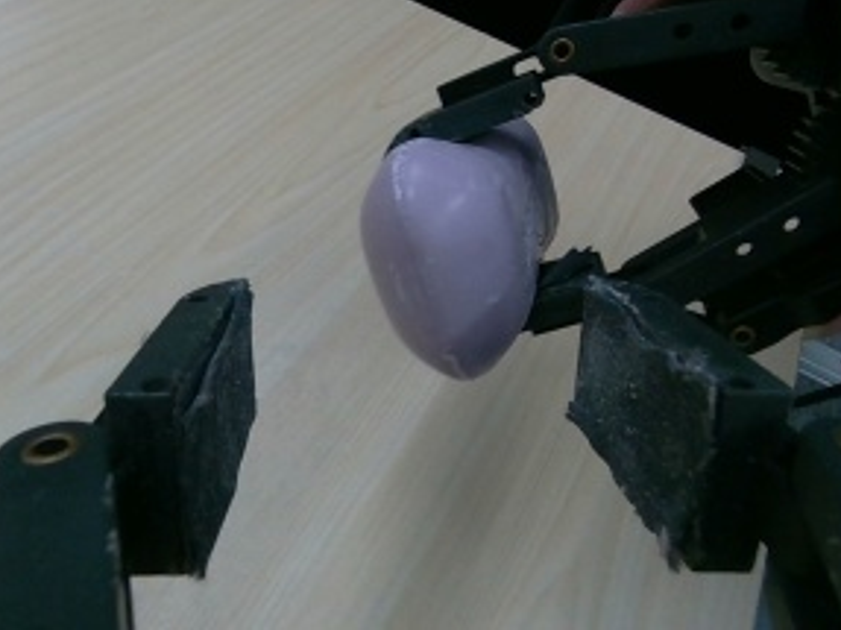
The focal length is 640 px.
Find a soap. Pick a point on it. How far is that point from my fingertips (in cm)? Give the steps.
Where the fingertips would meet: at (423, 321), depth ≈ 11.4 cm
Soap: at (461, 247), depth ≈ 12.7 cm
Forward = object depth - fingertip depth = 12.7 - 11.4 = 1.3 cm
Right of the fingertips ≈ 0.9 cm
Down from the fingertips ≈ -1.4 cm
Distance = √(forward² + right² + down²) = √(1.3² + 0.9² + (-1.4)²) = 2.1 cm
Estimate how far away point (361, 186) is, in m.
0.336
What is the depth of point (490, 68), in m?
0.148
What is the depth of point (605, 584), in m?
0.223
